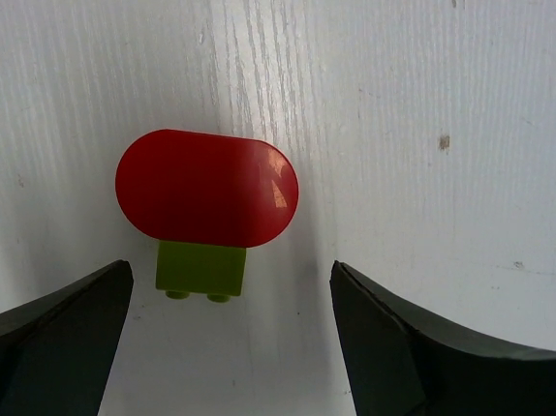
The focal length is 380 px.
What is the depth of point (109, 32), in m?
0.145
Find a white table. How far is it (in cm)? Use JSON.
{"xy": [401, 106], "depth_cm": 16.1}
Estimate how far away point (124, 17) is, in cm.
14.5
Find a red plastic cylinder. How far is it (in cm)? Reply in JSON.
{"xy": [207, 189], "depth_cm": 13.1}
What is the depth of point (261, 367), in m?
0.185
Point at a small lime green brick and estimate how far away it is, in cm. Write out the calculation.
Pixel: (200, 269)
Edges: (156, 267), (242, 275)
Span in pixels = sqrt((242 - 156)^2 + (275 - 267)^2) = 86 px
True span ≈ 3.2 cm
Depth = focal length * true span / span in pixels = 380 * 3.2 / 86 = 14.1 cm
